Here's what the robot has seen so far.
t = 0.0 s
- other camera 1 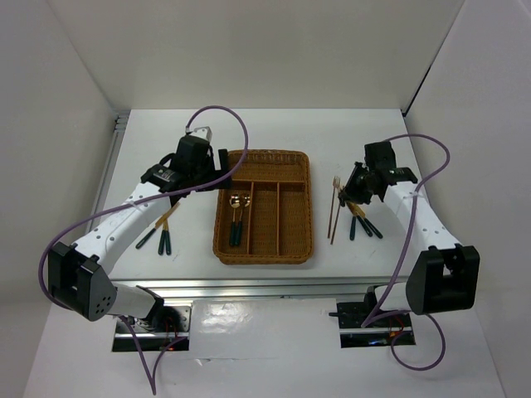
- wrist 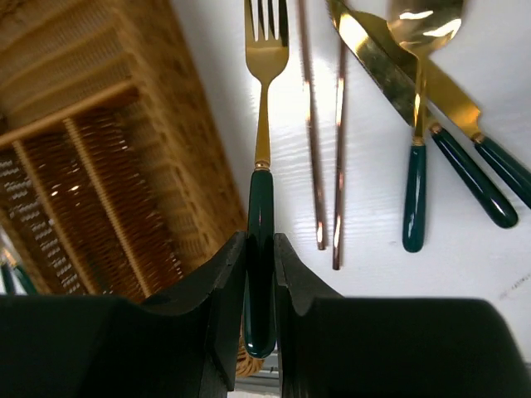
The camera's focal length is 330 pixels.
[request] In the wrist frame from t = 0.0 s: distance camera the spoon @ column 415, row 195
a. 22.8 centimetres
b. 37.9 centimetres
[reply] a
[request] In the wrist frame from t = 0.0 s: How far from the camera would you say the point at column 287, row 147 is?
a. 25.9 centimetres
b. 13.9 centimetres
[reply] a
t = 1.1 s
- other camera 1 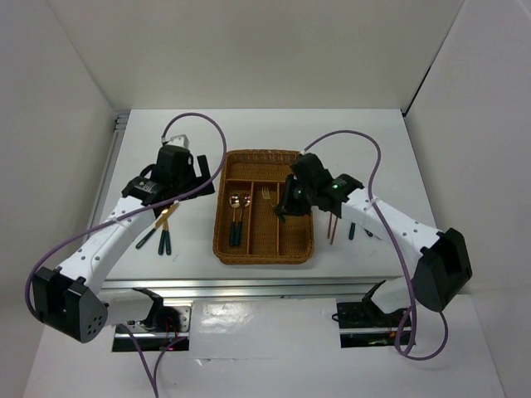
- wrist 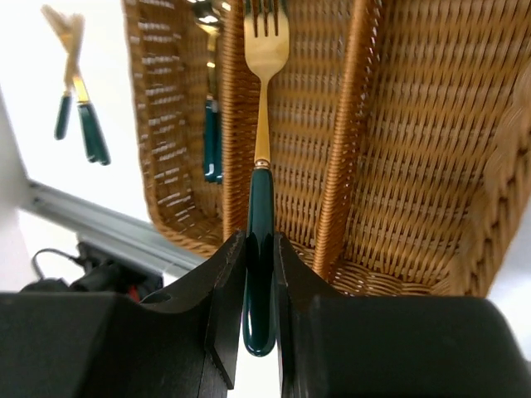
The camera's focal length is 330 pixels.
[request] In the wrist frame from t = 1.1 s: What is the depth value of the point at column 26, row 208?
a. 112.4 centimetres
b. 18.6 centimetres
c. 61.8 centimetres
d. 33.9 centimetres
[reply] c
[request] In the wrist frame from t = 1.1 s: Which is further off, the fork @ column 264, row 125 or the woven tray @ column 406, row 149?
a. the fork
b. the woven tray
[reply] b
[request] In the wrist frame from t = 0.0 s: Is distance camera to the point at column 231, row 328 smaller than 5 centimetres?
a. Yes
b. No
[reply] b
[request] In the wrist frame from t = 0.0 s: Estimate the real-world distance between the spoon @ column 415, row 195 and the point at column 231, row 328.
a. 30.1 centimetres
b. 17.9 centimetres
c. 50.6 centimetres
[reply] b
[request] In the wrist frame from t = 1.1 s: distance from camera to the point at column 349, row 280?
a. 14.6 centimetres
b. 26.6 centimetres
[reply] b
